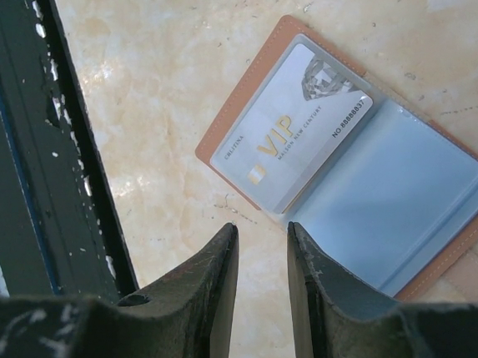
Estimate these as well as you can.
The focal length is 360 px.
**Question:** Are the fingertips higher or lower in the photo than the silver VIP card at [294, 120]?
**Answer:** Lower

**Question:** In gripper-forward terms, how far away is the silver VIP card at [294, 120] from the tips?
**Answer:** Approx. 7.9 cm

